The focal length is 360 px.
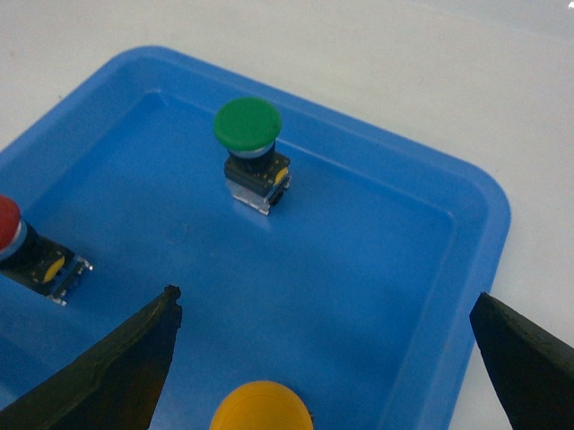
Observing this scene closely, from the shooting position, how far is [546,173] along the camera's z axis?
0.894 feet

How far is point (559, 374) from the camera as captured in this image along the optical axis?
71mm

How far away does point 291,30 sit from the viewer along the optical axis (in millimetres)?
368

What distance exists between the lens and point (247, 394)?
138 millimetres

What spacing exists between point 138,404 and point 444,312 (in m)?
0.17

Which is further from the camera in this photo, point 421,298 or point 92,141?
point 92,141

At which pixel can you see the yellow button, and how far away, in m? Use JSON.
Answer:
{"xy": [261, 408], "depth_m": 0.136}

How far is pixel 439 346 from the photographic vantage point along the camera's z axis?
7.53 inches

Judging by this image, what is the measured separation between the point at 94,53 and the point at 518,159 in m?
0.40

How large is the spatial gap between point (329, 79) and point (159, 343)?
0.981 feet

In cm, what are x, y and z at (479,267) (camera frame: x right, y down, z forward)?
(10.8, 2.6, 20.7)

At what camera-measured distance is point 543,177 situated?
27.0 centimetres

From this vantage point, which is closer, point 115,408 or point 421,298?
point 115,408

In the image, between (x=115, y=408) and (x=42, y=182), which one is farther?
(x=42, y=182)

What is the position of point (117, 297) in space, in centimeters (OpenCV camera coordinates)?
(-11.1, 4.8, 23.0)

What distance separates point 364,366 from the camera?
0.681 feet

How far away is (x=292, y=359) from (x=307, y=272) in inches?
2.16

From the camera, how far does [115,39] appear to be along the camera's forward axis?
369 millimetres
